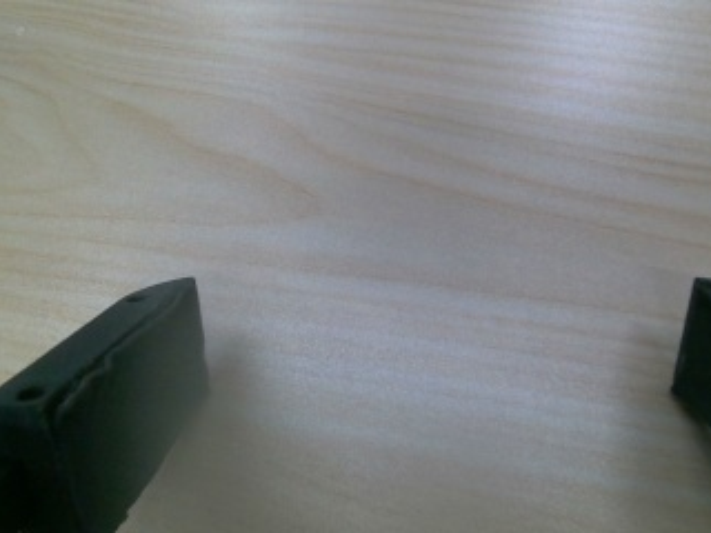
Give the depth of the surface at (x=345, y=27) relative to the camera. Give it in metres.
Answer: 0.145
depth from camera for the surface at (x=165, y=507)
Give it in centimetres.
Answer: 9.0
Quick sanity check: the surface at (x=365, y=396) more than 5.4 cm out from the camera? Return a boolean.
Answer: True
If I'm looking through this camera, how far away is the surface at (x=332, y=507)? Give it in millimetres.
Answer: 88
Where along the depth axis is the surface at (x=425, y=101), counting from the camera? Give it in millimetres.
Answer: 130
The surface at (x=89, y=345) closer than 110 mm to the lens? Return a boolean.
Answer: True
